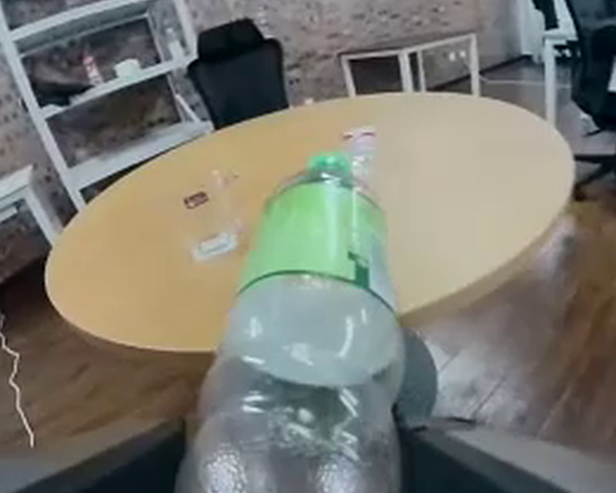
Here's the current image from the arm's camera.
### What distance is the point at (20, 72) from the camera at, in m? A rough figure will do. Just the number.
1.4

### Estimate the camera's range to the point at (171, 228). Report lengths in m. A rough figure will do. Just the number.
0.5

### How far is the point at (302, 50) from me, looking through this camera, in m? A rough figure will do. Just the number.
3.0

